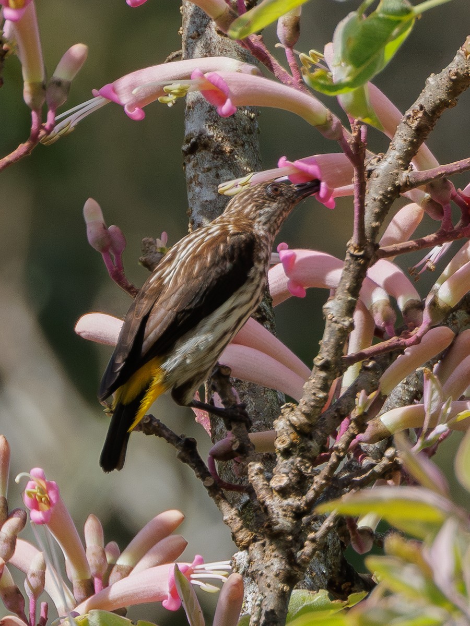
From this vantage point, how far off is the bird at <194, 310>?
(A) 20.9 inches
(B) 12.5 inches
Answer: A
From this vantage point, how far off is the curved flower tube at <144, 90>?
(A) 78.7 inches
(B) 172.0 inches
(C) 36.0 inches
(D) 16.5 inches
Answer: D
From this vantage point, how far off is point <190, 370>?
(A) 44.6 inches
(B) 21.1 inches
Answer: B
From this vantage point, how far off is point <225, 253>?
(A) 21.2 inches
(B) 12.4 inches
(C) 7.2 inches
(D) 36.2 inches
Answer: A
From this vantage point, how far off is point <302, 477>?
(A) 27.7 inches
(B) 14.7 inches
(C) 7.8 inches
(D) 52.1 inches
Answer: B
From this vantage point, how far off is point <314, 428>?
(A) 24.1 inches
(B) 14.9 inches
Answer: B
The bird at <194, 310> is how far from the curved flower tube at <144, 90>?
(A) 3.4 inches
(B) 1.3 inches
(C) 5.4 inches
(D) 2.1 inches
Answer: C
